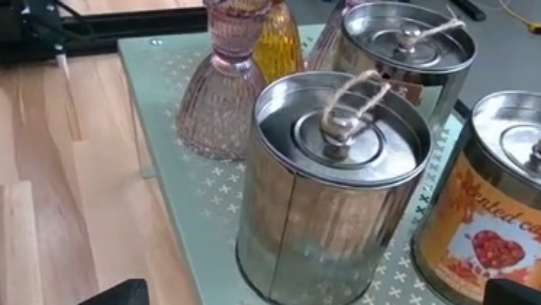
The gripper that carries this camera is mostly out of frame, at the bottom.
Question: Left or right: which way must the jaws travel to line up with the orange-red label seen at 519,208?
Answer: Right

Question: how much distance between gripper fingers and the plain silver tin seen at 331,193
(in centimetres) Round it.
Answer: 7 centimeters

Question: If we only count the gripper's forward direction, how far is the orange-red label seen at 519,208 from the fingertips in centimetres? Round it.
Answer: 9 centimeters

